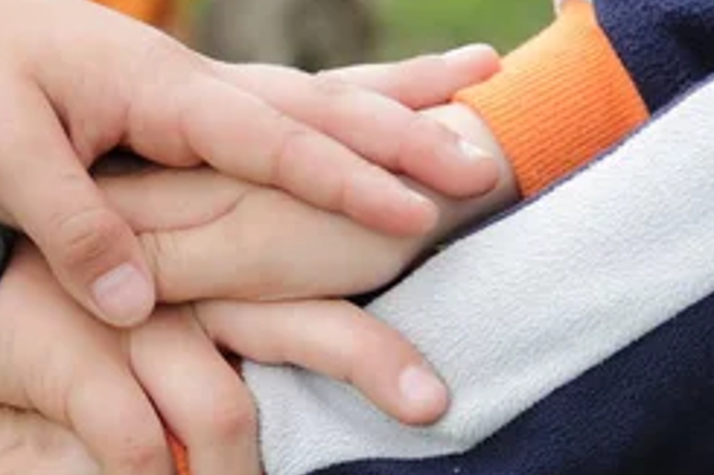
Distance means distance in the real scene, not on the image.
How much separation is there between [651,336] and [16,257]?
467 mm

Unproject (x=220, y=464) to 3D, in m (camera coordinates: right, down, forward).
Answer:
(-0.10, 0.16, 1.56)

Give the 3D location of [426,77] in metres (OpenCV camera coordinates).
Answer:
(0.05, -0.12, 1.70)

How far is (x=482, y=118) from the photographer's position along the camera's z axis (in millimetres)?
1663

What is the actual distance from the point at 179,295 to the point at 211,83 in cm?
16

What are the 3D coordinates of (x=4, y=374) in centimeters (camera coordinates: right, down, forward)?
(-26, 10, 160)

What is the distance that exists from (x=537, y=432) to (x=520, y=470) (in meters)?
0.03

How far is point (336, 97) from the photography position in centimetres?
161

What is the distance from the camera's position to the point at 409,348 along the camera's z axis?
5.06 feet

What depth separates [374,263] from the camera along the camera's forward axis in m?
1.61

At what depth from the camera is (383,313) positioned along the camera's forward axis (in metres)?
1.59

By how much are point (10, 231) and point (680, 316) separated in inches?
19.2

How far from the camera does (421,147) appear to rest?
5.16 ft

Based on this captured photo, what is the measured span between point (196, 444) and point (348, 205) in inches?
7.9

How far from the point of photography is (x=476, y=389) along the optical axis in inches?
59.8

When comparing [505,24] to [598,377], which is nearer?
[598,377]

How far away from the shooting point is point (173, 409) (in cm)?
157

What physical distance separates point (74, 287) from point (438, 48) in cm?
305

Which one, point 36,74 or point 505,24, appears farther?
point 505,24

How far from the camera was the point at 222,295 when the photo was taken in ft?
5.32

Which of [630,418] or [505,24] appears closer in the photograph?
[630,418]
